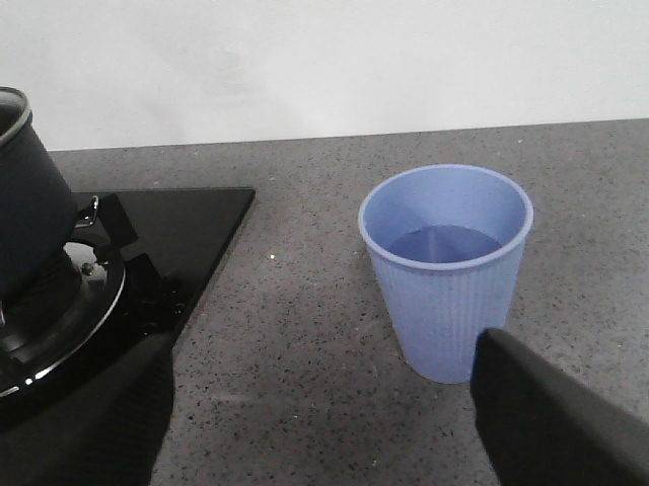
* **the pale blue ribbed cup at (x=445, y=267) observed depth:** 213 mm
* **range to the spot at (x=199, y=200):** 482 mm
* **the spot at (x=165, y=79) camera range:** 545 mm
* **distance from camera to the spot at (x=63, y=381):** 336 mm
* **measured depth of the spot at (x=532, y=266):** 350 mm
